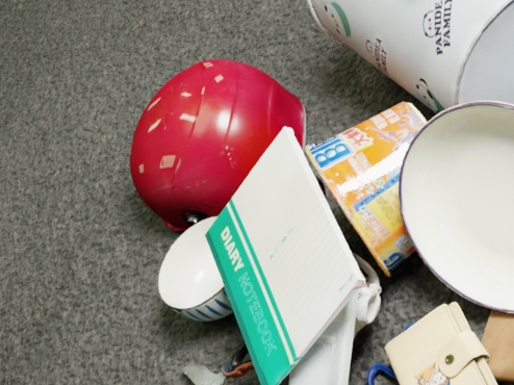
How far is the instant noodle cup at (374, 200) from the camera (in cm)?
93.1
